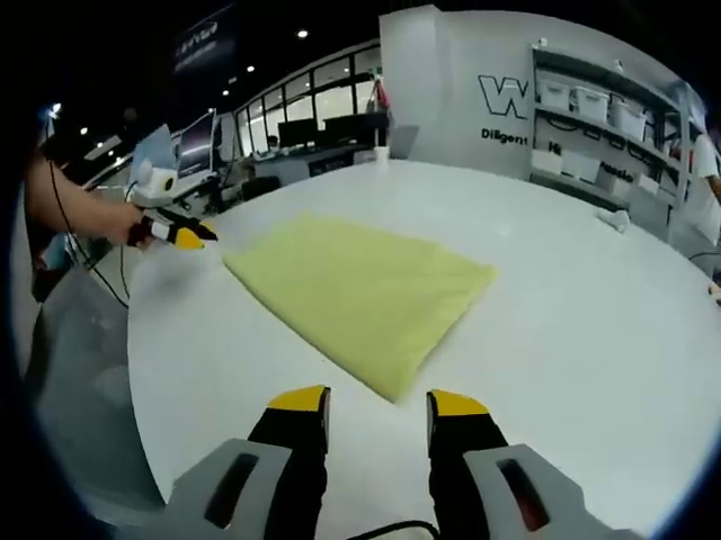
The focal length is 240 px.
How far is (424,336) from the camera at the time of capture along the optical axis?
205 millimetres

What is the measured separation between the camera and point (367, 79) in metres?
2.765

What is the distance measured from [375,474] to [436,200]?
0.532 metres

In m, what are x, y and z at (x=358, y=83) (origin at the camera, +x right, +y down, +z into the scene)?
(-0.230, -3.200, 2.883)

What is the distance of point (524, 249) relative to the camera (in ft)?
1.087

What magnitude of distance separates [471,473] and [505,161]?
271.0 cm

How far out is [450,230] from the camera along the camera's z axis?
0.392 metres

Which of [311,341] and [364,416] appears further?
[311,341]

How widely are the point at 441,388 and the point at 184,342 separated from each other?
28.4 cm

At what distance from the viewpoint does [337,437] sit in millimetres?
142

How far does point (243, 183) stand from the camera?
2.435m

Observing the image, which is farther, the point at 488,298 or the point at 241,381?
the point at 488,298

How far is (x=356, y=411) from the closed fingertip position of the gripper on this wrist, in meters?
0.057

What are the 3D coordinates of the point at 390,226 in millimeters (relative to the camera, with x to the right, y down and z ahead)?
(30, -95, 409)

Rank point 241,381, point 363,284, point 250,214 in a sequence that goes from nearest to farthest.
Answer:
point 241,381 < point 363,284 < point 250,214

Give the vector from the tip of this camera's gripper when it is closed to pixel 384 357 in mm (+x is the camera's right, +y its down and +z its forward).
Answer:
(-1, 8, 66)

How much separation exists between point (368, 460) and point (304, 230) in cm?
38.4

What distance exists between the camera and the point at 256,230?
1.528 feet

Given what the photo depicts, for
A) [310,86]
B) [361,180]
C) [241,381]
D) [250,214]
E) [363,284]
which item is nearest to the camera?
[241,381]

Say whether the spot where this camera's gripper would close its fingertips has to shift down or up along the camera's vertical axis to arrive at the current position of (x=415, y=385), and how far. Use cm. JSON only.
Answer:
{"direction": "down", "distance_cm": 2.7}

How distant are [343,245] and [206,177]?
63.2cm

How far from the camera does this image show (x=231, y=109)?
421.5cm

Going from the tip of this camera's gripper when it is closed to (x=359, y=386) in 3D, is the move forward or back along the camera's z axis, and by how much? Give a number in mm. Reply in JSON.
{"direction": "forward", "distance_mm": 49}

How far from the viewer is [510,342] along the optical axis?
195 mm

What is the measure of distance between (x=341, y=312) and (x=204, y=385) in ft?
0.538

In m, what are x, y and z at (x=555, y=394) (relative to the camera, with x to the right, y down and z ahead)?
(0.155, 0.096, 0.141)

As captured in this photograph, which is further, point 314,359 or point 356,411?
point 314,359
